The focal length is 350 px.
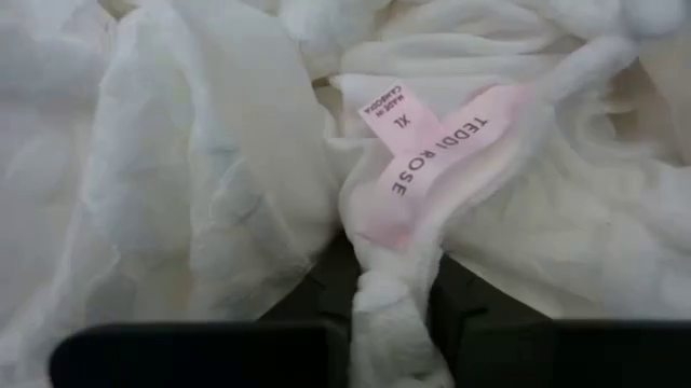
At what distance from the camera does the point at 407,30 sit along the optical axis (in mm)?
125

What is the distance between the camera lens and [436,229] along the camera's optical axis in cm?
8.8

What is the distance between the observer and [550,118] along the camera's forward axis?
0.355 ft

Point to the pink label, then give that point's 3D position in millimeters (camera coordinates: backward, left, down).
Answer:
[433, 151], at (-100, -26, -13)

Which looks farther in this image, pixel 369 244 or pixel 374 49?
pixel 374 49

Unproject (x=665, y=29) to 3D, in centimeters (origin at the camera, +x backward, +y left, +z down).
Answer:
(-11.2, -10.4, -5.4)

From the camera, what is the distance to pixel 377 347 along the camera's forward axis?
2.80 inches

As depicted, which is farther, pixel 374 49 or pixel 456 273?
pixel 374 49

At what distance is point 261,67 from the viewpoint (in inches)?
4.07

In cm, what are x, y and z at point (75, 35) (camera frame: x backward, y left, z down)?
(-10.5, 8.2, -4.9)

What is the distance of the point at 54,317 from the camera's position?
0.234ft

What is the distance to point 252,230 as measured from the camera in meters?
0.084

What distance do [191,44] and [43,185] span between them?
51 millimetres

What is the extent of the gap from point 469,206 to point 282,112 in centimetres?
5.8

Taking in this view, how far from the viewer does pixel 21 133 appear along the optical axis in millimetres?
90

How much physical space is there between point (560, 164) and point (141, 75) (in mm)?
126

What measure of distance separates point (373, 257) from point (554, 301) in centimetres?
5.6
